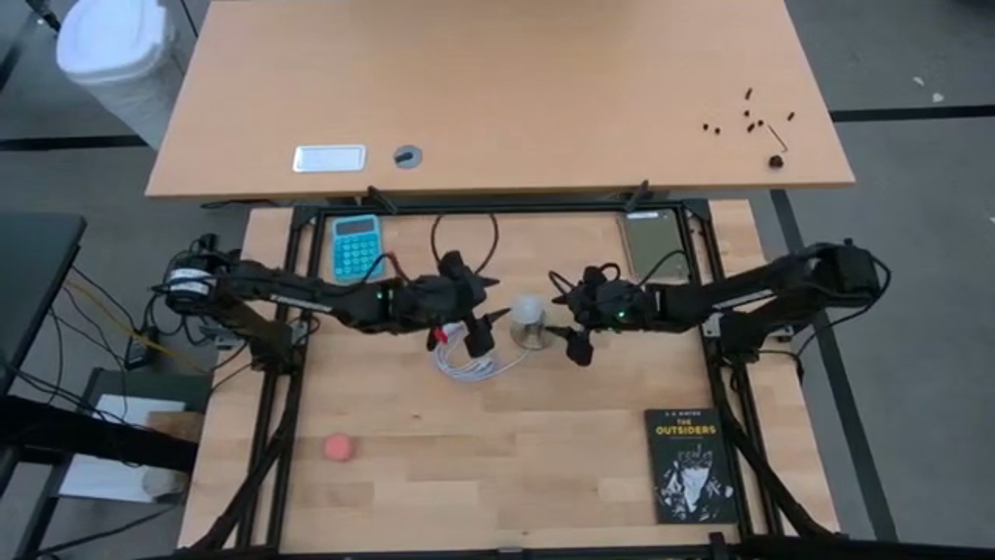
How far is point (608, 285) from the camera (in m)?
0.825
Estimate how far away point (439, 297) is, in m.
0.737
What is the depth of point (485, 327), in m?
0.832
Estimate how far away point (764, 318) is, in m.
0.846
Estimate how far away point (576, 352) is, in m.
0.885
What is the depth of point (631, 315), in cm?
81.8
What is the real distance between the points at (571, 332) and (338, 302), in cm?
42.3
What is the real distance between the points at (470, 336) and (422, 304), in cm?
14.7
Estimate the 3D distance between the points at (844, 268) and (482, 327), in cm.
53.7
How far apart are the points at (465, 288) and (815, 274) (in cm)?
53.2
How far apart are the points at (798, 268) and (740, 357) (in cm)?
27.0
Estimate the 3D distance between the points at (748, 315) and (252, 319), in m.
0.863
